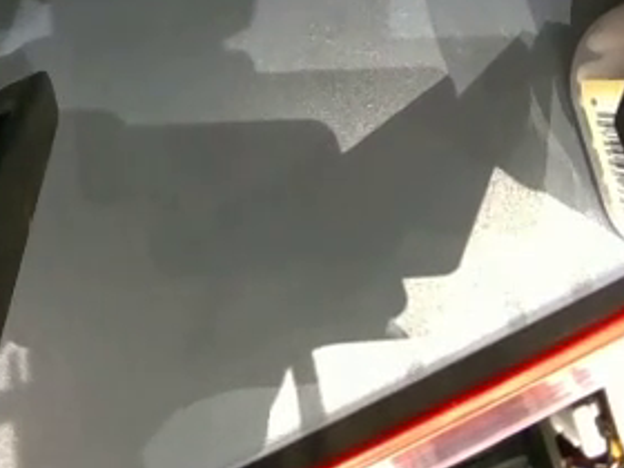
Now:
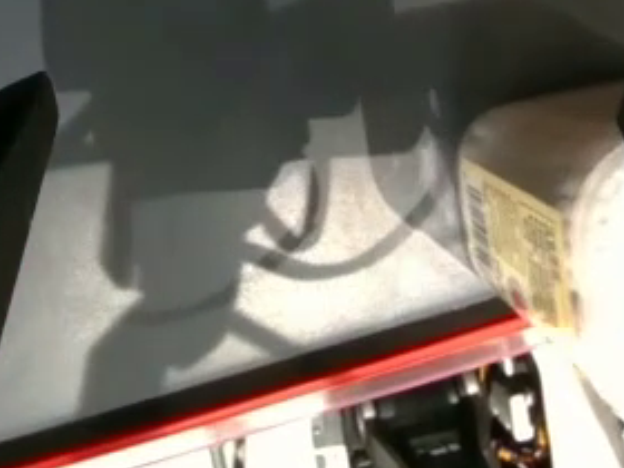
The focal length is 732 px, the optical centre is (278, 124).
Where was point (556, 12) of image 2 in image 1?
out of view
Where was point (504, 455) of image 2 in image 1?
out of view
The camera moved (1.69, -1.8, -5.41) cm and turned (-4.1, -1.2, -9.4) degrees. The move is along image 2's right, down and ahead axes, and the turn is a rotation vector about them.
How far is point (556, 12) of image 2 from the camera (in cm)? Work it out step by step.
Same point in image 1: out of view, so can't triangulate
Estimated depth ≈ 20.6 cm
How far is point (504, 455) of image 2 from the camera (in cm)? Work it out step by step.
Same point in image 1: out of view, so can't triangulate
Estimated depth ≈ 98.4 cm
